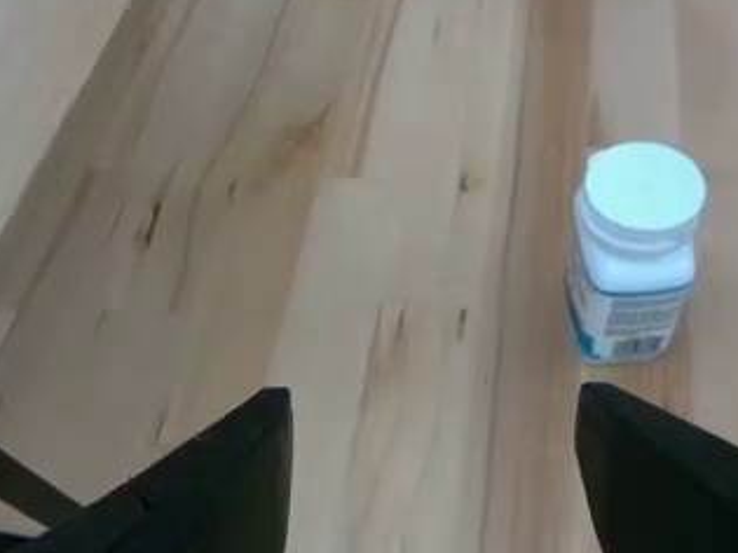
> Can you tell how far the spot at (x=247, y=446) is from the camera? I need it in centimeters. Round it.
8cm
> So which is further, the spot at (x=518, y=146) or the spot at (x=453, y=488)?
the spot at (x=518, y=146)
> Check whether the distance from the camera to the spot at (x=715, y=376) exceeds 10cm.
yep
> Where along the depth axis is the spot at (x=146, y=87), counting from the camera? I need it in centimeters. Round it.
44cm
> How far into the scene is the spot at (x=310, y=92), counting from the camera? I need it in centimeters. Round it.
42cm
> How much distance separates the camera from the spot at (x=715, y=205)? I need it in centimeters. Round it.
35cm
